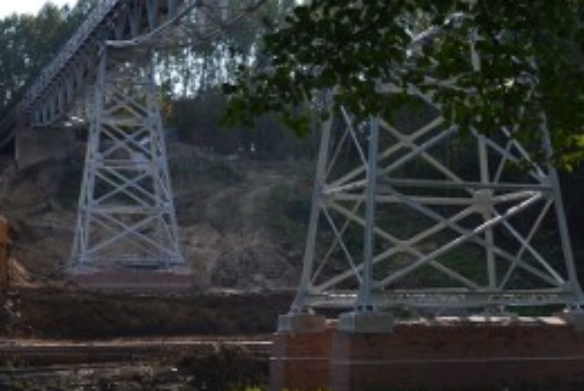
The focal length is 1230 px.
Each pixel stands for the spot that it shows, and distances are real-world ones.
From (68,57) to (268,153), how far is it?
2433cm

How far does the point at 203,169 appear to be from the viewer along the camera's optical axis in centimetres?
5618

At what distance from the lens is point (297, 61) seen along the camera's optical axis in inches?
221

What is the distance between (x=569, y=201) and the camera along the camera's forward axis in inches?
1488

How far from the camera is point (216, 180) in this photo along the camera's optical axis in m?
55.0

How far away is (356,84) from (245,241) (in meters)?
40.9

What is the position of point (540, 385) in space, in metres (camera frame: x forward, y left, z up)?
(16.87, -3.39, -2.60)

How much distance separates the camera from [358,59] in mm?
5527

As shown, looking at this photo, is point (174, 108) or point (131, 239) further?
point (174, 108)

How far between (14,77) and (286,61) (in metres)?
75.6

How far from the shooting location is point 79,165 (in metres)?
55.8

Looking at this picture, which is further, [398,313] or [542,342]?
[398,313]

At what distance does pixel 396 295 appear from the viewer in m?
16.8

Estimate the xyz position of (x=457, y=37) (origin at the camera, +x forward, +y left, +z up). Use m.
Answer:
(6.04, -0.80, 0.77)

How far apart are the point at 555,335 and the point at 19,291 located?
722 inches

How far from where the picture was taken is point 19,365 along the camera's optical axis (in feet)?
73.6

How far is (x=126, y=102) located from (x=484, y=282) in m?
12.0

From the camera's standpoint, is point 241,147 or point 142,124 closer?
point 142,124

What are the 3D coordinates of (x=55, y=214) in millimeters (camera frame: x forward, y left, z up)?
(51163, 9925, -799)

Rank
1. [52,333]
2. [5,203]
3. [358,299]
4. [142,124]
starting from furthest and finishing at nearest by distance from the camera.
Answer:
[5,203] → [142,124] → [52,333] → [358,299]

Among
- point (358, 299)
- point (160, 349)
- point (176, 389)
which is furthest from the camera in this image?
point (160, 349)

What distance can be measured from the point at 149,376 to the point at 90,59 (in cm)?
1972

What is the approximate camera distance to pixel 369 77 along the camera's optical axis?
572 cm
